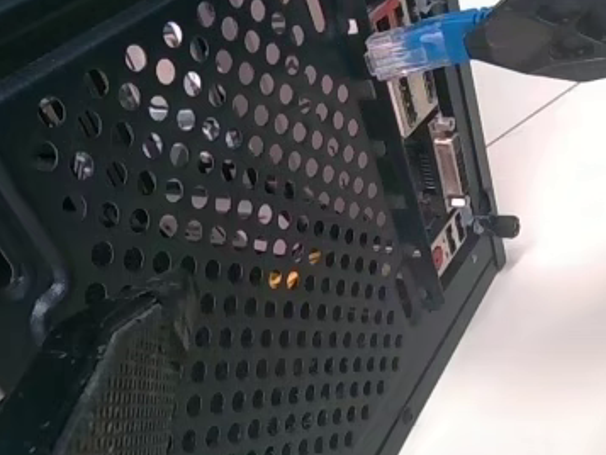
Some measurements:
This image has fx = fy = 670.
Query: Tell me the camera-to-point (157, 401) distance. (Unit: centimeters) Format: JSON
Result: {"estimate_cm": 8.9}
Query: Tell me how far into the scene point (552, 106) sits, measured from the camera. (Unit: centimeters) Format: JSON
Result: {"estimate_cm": 37.2}
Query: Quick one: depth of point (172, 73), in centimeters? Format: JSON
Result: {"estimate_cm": 13.4}
